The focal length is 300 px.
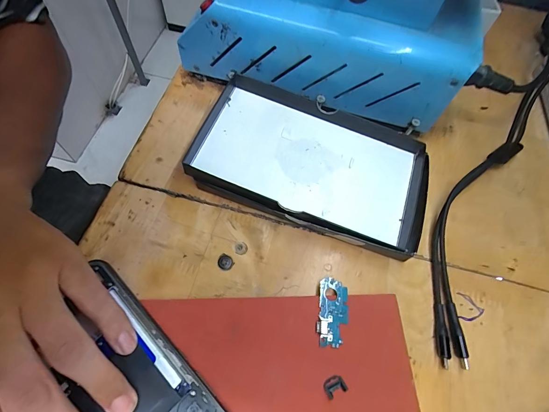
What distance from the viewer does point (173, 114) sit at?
28.6cm

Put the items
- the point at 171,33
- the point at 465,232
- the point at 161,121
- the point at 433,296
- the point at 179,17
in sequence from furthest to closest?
the point at 171,33 > the point at 179,17 > the point at 161,121 > the point at 465,232 > the point at 433,296

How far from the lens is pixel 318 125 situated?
0.270m

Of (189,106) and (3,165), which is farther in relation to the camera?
(189,106)

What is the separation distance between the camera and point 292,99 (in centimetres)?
26.4

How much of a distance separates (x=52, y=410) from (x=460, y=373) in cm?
24.0

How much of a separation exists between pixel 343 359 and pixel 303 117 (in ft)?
0.645

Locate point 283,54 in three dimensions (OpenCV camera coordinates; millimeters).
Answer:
(7, -127, 252)

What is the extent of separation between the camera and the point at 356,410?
0.187 meters

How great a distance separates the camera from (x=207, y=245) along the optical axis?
233 mm

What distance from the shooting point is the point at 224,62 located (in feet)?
0.899

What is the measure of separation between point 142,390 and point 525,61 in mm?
492

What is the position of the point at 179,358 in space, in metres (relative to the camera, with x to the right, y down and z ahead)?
(-0.059, 0.094, 0.186)

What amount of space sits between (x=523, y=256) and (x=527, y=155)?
0.100 meters

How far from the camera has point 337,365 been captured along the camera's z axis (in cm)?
19.6

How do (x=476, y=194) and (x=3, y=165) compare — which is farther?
(x=476, y=194)

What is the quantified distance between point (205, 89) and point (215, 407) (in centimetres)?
26.8

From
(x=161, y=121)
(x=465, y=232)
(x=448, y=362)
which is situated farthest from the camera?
(x=161, y=121)

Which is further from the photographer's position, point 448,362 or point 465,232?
point 465,232

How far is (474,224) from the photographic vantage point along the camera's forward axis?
9.98 inches

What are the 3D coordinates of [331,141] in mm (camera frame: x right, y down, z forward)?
(50, -57, 263)

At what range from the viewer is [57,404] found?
0.144 meters

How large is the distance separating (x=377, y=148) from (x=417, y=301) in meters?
0.133
